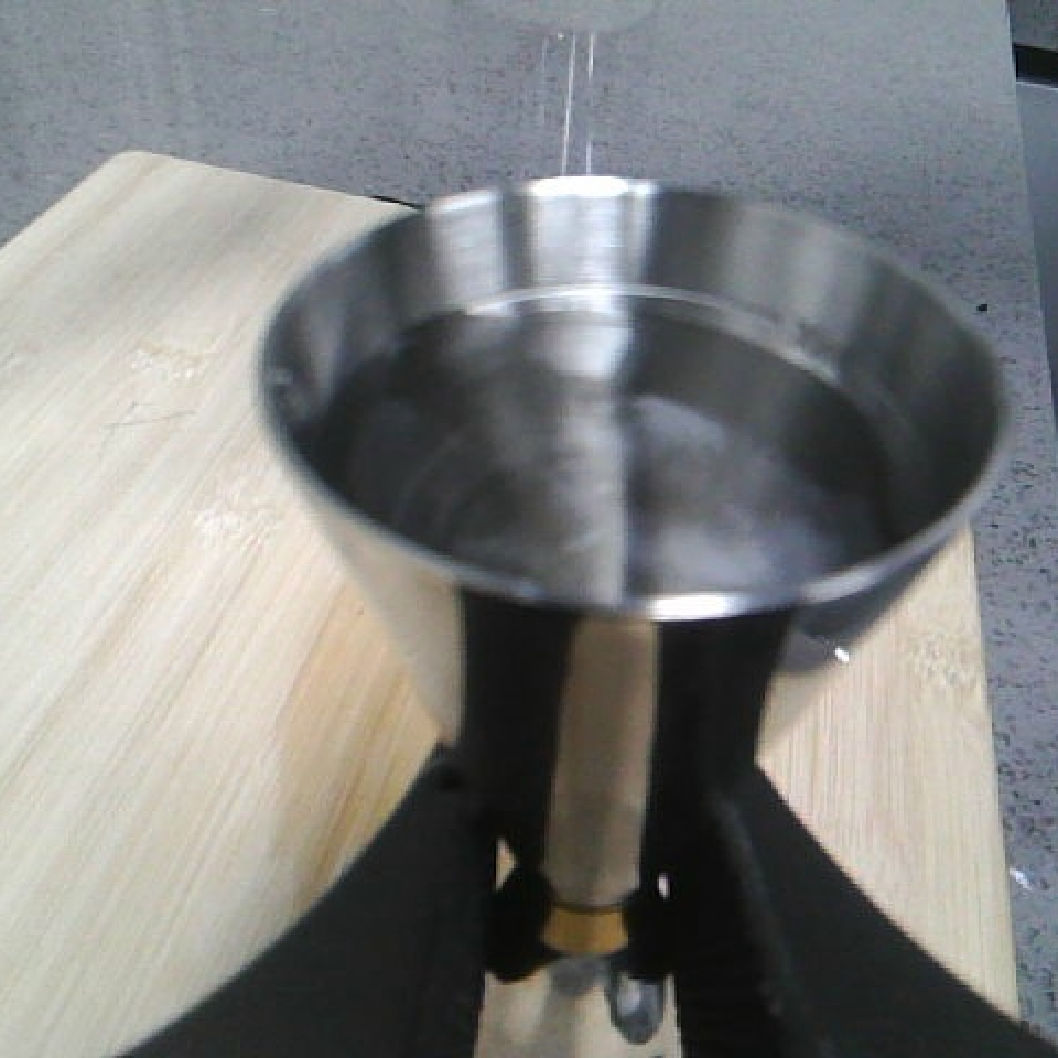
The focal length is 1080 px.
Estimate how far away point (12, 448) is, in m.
0.257
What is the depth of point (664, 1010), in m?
0.065
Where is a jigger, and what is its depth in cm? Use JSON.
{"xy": [629, 439], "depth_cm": 11.7}
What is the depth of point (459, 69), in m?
0.492
